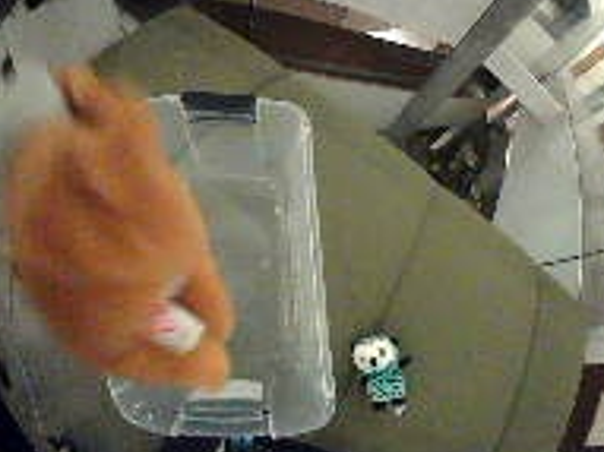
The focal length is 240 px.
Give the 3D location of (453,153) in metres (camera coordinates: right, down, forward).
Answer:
(3.580, -1.735, 4.687)

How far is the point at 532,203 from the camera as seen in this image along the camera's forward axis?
2.34m

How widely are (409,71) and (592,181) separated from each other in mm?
4221

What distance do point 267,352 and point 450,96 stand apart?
6.17m

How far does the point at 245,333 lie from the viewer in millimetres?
431

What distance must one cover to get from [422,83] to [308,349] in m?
5.77

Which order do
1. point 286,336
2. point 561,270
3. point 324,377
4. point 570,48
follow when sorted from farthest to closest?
point 570,48 → point 561,270 → point 286,336 → point 324,377

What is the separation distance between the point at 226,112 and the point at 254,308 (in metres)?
0.34

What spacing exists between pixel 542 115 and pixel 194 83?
19.680 ft

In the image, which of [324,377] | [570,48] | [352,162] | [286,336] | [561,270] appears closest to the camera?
[324,377]

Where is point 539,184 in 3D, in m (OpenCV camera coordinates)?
(3.568, -0.541, 2.361)

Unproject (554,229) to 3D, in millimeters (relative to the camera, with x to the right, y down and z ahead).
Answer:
(2943, 158, 1751)

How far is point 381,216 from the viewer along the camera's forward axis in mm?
531

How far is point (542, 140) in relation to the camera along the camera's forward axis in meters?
2.73

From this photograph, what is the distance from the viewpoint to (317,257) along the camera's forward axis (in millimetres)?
297

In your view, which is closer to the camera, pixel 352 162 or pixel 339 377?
pixel 339 377

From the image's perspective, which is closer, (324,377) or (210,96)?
(324,377)

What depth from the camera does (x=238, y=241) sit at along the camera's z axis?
0.47 metres

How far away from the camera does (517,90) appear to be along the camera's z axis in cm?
289.1

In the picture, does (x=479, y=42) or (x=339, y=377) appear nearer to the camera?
(x=339, y=377)

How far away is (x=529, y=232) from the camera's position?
7.079ft

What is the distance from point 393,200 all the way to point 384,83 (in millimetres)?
4818

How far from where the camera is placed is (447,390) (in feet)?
1.45
